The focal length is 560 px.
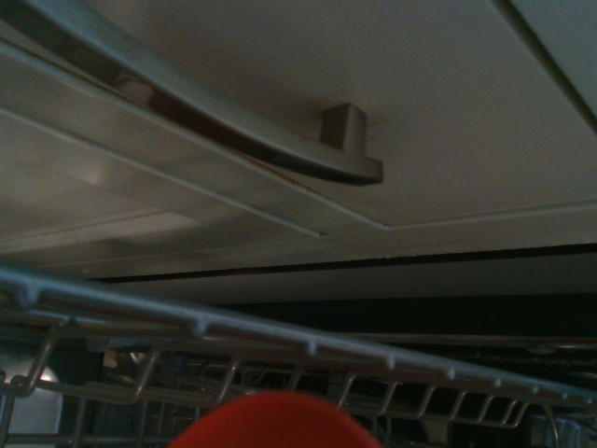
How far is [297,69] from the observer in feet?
0.531

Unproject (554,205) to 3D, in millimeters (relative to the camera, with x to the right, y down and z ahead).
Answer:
(110, -6, 247)

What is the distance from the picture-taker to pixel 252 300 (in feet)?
1.640

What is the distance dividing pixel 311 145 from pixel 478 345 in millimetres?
262

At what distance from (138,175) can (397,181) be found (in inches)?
4.56

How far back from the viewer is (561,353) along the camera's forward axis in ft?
1.133

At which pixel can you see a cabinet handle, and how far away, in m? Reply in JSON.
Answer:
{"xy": [242, 130], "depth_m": 0.142}

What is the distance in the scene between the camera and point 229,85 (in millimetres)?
173

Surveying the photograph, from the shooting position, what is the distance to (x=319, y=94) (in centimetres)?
17.4

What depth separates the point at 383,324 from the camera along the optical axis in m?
0.402

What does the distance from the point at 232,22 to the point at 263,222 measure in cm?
17.9

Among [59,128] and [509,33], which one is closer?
[509,33]

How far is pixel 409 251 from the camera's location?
348 mm

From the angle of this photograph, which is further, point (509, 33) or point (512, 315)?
point (512, 315)

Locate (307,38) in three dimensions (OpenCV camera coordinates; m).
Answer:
(0.002, -0.047, 0.148)

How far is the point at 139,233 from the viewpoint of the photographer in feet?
1.242

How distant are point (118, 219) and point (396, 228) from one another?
0.561 feet
